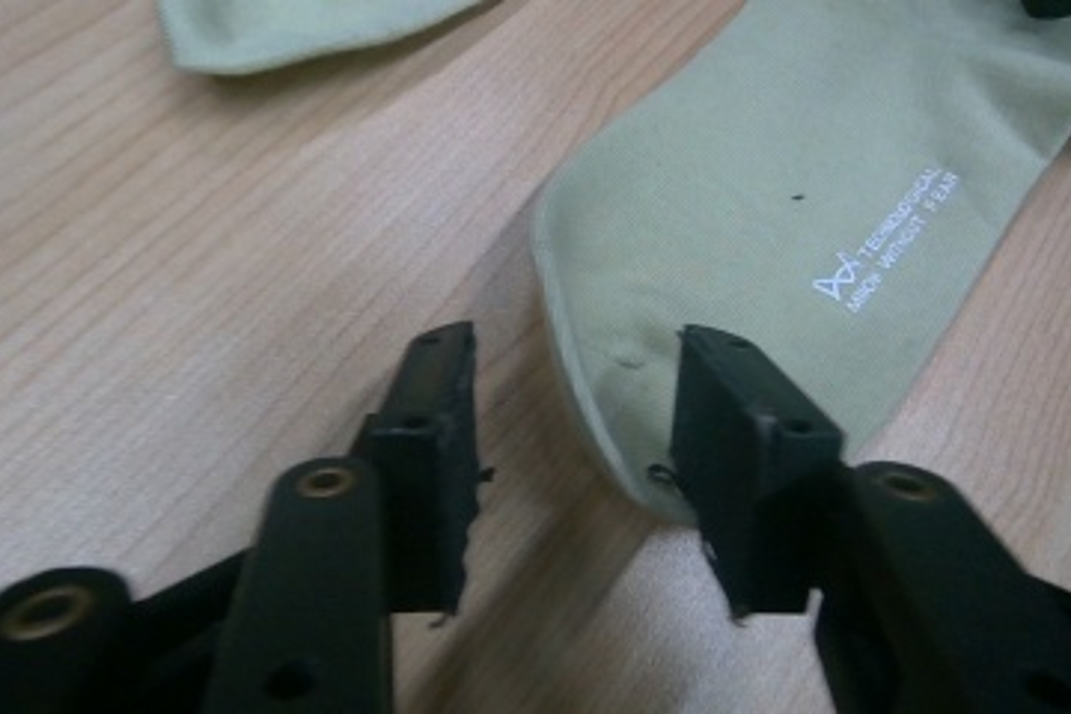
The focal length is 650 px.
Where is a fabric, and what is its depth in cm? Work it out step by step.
Pixel: (783, 209)
Edges: (690, 65), (933, 344)
Size in pixels = √((933 − 690)² + (344 − 65)²) = 370 px
Physical size ≈ 8.0 cm
Depth = focal length × physical size ÷ size in pixels = 650 × 8.0 ÷ 370 = 14.1 cm
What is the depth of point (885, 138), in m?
0.143
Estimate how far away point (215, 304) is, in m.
0.118
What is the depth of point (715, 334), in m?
0.095
